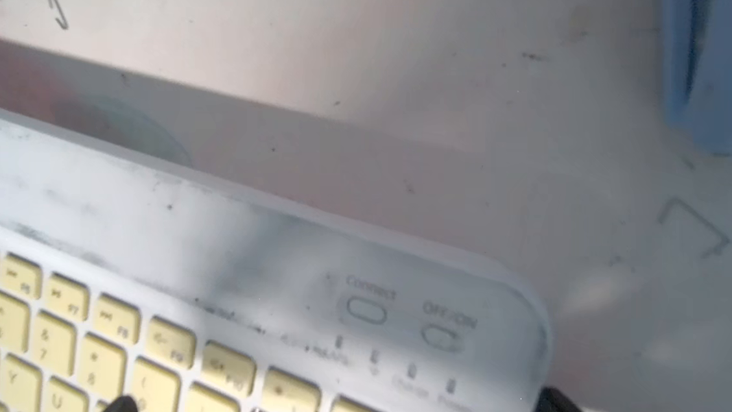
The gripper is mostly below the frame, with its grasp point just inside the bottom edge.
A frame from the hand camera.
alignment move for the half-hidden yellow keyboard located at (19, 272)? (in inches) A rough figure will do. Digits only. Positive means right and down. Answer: (-3, 0)
